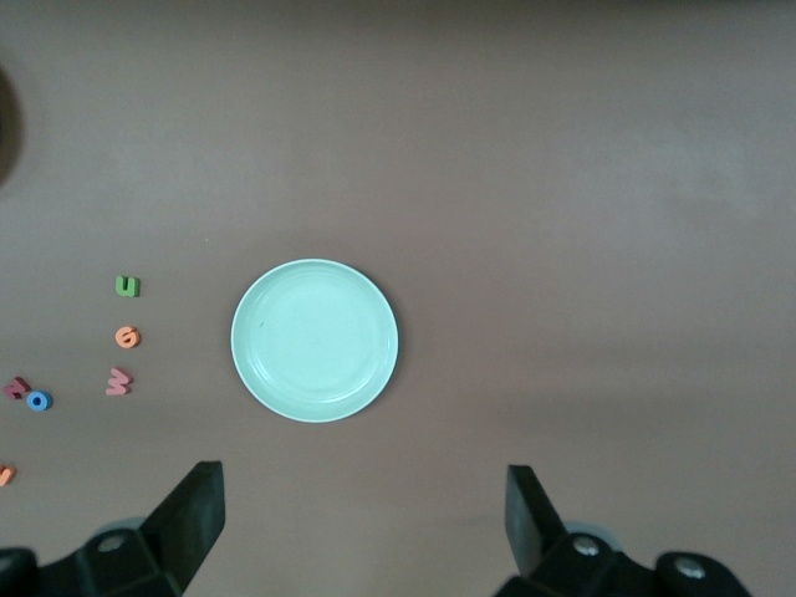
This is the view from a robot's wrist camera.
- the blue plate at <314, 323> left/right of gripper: left
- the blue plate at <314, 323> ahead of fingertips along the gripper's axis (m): 0.428
